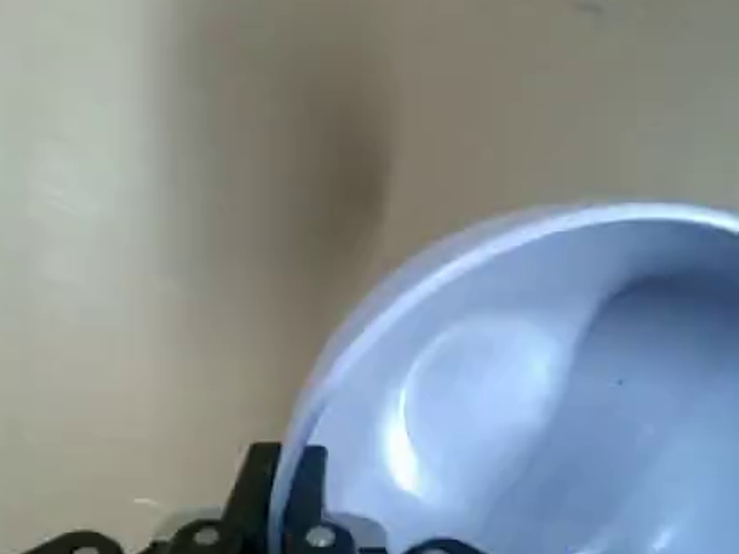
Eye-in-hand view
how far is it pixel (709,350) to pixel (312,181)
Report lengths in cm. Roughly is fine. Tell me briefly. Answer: roughly 14 cm
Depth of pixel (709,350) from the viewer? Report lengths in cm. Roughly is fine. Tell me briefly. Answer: 17 cm from the camera.
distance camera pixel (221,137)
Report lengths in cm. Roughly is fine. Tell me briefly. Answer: The camera is 24 cm from pixel (221,137).
